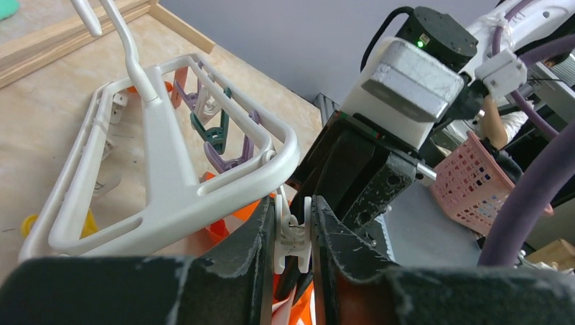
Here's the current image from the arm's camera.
distance camera to point column 400, row 227: 62.3 centimetres
point column 267, row 49 camera distance: 75.9 centimetres
depth to point column 451, row 139: 115.1 centimetres
true distance point column 255, row 194 to point column 499, row 199: 78.3 centimetres
excess range of point column 318, row 41 relative to point column 255, row 194: 60.9 centimetres
depth to point column 274, row 13: 70.5 centimetres
camera-to-point column 499, row 199 distance: 72.1 centimetres
